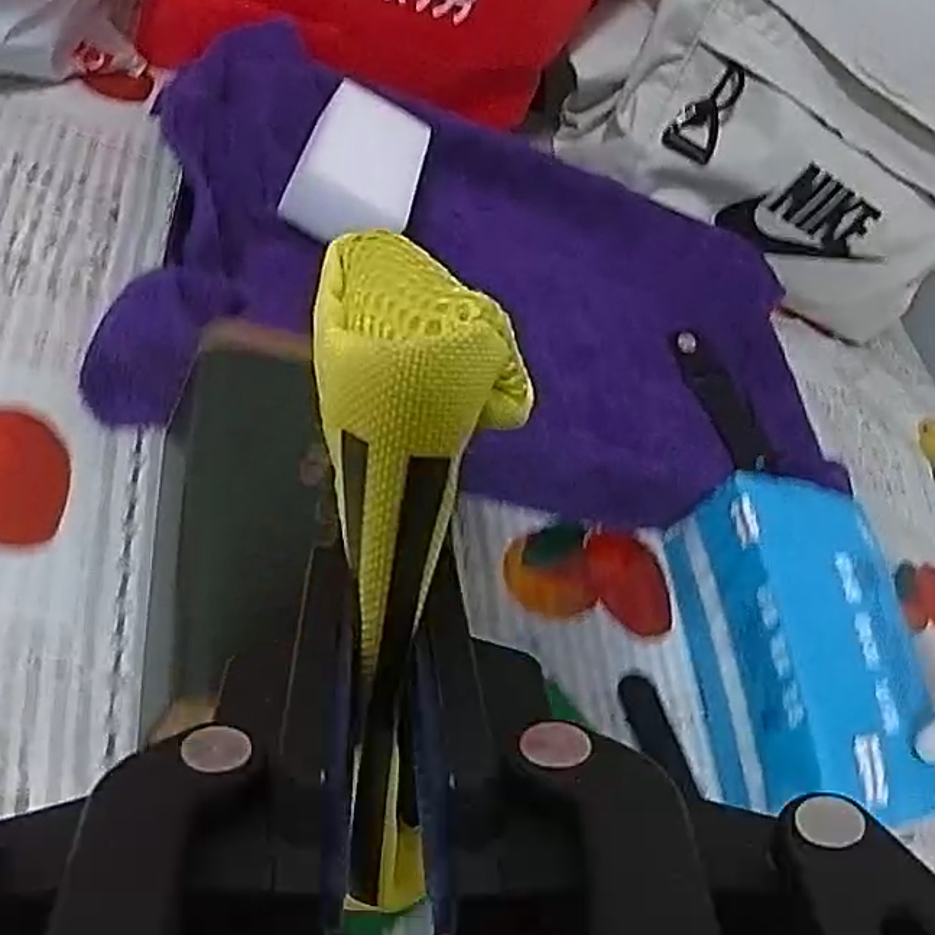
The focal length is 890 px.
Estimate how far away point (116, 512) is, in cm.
27.8
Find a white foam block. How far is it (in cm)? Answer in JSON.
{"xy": [362, 162], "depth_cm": 38.1}
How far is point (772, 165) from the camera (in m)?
0.49
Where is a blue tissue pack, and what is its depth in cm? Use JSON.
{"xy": [811, 691], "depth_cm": 27.5}
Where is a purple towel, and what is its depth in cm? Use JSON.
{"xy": [594, 273], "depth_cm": 48.4}
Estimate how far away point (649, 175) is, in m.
0.50
